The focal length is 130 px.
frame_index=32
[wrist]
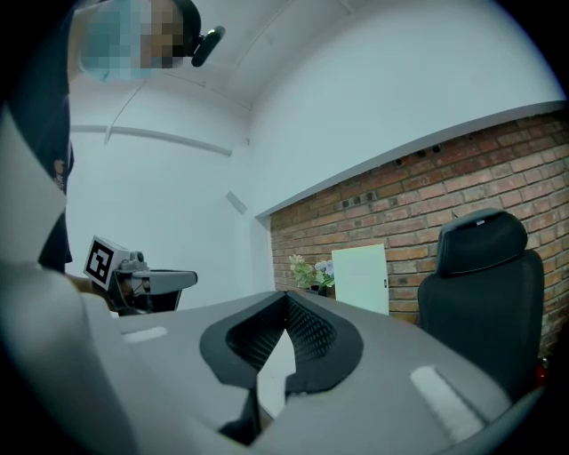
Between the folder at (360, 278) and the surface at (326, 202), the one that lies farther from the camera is the surface at (326, 202).
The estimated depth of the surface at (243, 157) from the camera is one hundred twenty-seven centimetres.
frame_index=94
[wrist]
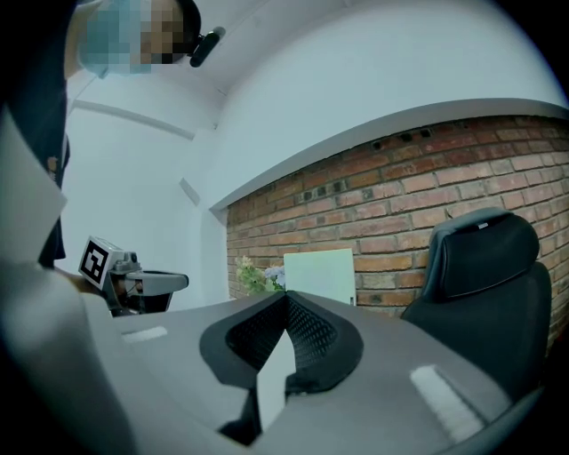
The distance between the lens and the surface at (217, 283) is eighty-six centimetres.
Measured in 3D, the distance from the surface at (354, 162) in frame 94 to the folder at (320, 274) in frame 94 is forty-two centimetres.
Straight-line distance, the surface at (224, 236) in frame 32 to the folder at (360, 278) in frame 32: ninety-six centimetres.
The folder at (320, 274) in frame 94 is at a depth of forty-one centimetres.
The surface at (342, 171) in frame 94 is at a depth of forty-seven centimetres.
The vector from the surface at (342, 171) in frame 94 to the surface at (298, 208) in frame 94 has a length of twenty-three centimetres.
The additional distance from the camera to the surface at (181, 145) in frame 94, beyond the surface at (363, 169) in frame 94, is forty-three centimetres.
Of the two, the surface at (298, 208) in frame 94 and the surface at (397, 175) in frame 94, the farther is the surface at (298, 208) in frame 94.
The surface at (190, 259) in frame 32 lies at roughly eighty-three centimetres from the camera.
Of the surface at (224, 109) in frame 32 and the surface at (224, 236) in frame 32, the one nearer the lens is the surface at (224, 236) in frame 32.
